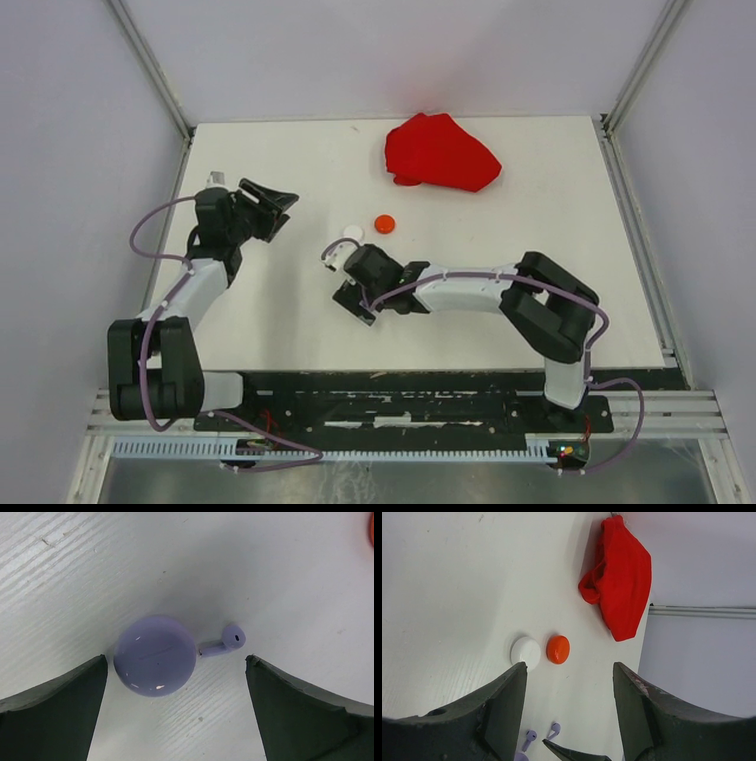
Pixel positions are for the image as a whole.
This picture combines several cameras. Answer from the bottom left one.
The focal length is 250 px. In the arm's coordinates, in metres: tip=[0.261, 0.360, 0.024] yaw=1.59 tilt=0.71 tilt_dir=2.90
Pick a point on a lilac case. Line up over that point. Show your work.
Lilac case: at (156, 664)
Where the gripper would land: (176, 660)
Gap right in the image ≈ -0.013 m
Gap up in the image ≈ 0.001 m
Image right, in the arm's axes = (cos(yaw), sin(yaw)) = (cos(1.59), sin(1.59)) = (-0.019, 1.000)
Image up, in the arm's axes = (-sin(yaw), cos(yaw)) = (-1.000, -0.019)
Move = gap right * image right + gap up * image up = -0.013 * (-0.019, 1.000) + 0.001 * (-1.000, -0.019) = (-0.001, -0.013) m
Goal = tip + move = (0.261, 0.360) + (-0.001, -0.013) = (0.260, 0.347) m
Length of the move = sqrt((-0.001)^2 + (-0.013)^2) = 0.013 m
Already lined up (within 0.02 m)? 0.013 < 0.02, so yes
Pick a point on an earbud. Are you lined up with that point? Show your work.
Earbud: at (224, 641)
Where the gripper would land: (176, 660)
Gap right in the image ≈ 0.033 m
Gap up in the image ≈ 0.009 m
Image right, in the arm's axes = (cos(yaw), sin(yaw)) = (cos(1.59), sin(1.59)) = (-0.019, 1.000)
Image up, in the arm's axes = (-sin(yaw), cos(yaw)) = (-1.000, -0.019)
Move = gap right * image right + gap up * image up = 0.033 * (-0.019, 1.000) + 0.009 * (-1.000, -0.019) = (-0.010, 0.033) m
Goal = tip + move = (0.261, 0.360) + (-0.010, 0.033) = (0.251, 0.393) m
Length of the move = sqrt((-0.010)^2 + 0.033^2) = 0.034 m
Lined up (within 0.02 m)? 0.034 >= 0.02, so no
